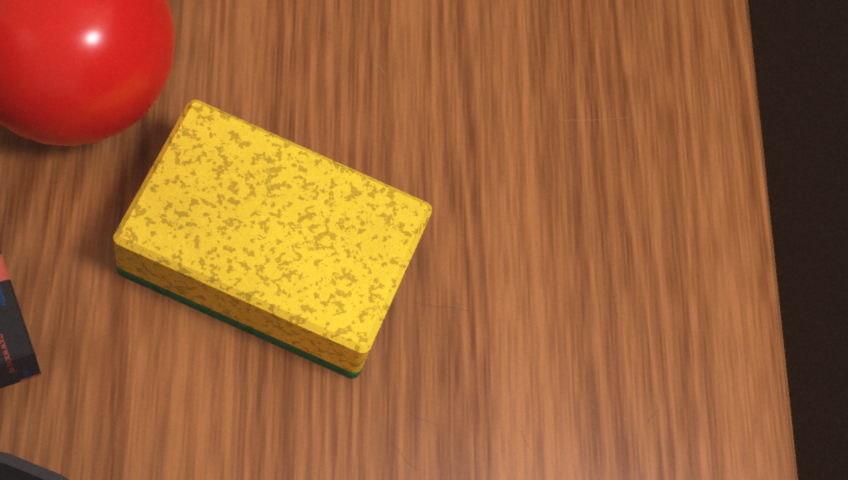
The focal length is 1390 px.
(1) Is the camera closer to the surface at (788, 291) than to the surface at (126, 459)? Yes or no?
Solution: No
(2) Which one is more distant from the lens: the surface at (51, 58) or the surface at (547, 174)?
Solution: The surface at (547, 174)
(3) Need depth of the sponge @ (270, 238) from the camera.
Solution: 17.3 in
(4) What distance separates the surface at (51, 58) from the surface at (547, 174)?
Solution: 7.0 in
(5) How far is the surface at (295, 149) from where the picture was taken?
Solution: 17.8 in
